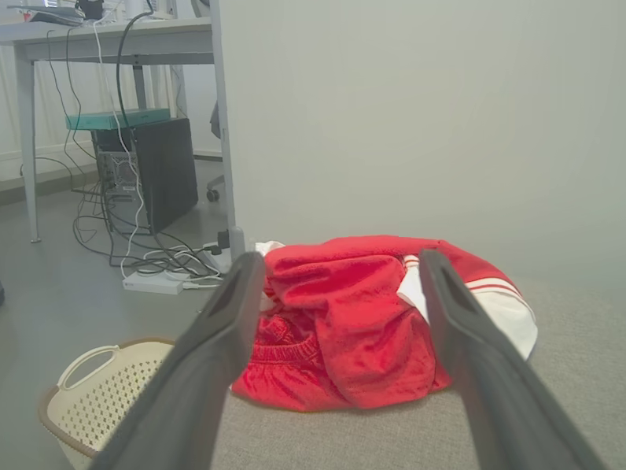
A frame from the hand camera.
Work out which of pixel <364, 417> and pixel <55, 186> is closer to the camera.
Options: pixel <55, 186> | pixel <364, 417>
Answer: pixel <364, 417>
Determine whether pixel <98, 233> is positioned at a distance of less than 100 centimeters from the camera.
Options: No | Yes
Answer: No
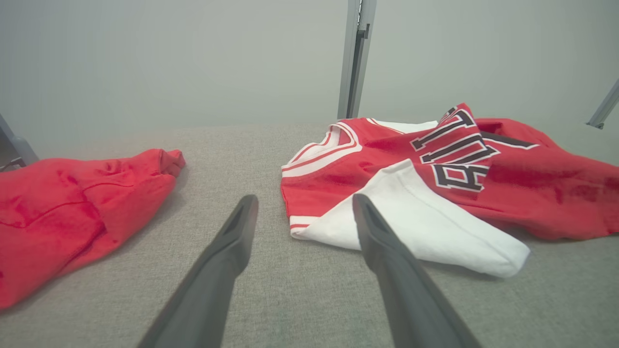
Work out which of pixel <82, 331> and pixel <74, 277> is closer to the camera.
Options: pixel <82, 331> | pixel <74, 277>
Answer: pixel <82, 331>
Determine whether pixel <426, 166> is positioned at a distance of less than 50 centimeters from the camera.
Options: Yes | No
Answer: Yes
